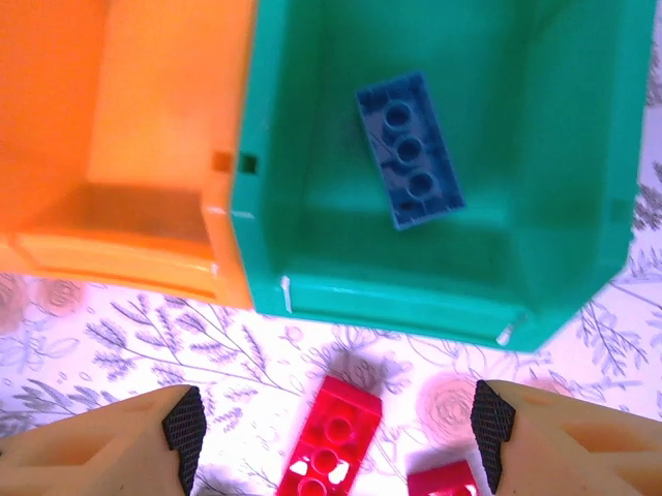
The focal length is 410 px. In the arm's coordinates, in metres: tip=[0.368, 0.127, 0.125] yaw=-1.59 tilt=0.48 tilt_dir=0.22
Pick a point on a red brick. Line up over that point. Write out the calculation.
Red brick: pixel (333, 445)
Going straight down, the gripper lands at: (362, 325)
Offset right in the image ≈ -0.013 m
Offset up in the image ≈ -0.052 m
Image right, in the arm's axes = (cos(yaw), sin(yaw)) = (cos(-1.59), sin(-1.59)) = (-0.019, -1.000)
Image up, in the arm's axes = (-sin(yaw), cos(yaw)) = (1.000, -0.019)
Move = offset right * image right + offset up * image up = -0.013 * (-0.019, -1.000) + (-0.052) * (1.000, -0.019) = (-0.052, 0.014) m
New position = tip + move = (0.368, 0.127) + (-0.052, 0.014) = (0.316, 0.141) m
Length of the move = sqrt((-0.052)^2 + 0.014^2) = 0.054 m
Lined up to begin with (within 0.02 m)? 0.054 >= 0.02, so no
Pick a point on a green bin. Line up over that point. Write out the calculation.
Green bin: pixel (414, 295)
Going straight down, the gripper lands at: (362, 325)
Offset right in the image ≈ 0.023 m
Offset up in the image ≈ 0.018 m
Image right, in the arm's axes = (cos(yaw), sin(yaw)) = (cos(-1.59), sin(-1.59)) = (-0.019, -1.000)
Image up, in the arm's axes = (-sin(yaw), cos(yaw)) = (1.000, -0.019)
Move = offset right * image right + offset up * image up = 0.023 * (-0.019, -1.000) + 0.018 * (1.000, -0.019) = (0.018, -0.023) m
New position = tip + move = (0.368, 0.127) + (0.018, -0.023) = (0.386, 0.104) m
Length of the move = sqrt(0.018^2 + (-0.023)^2) = 0.029 m
Lined up to begin with (within 0.02 m)? 0.029 >= 0.02, so no
